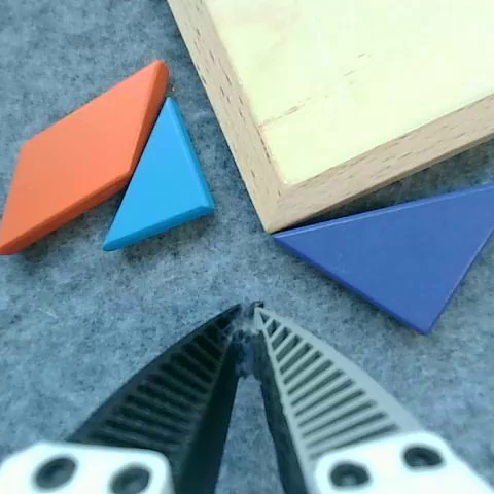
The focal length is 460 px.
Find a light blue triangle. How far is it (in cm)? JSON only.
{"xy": [161, 182], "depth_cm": 13.2}
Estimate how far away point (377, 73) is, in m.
0.129
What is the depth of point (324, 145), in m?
0.130
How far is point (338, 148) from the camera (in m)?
0.128
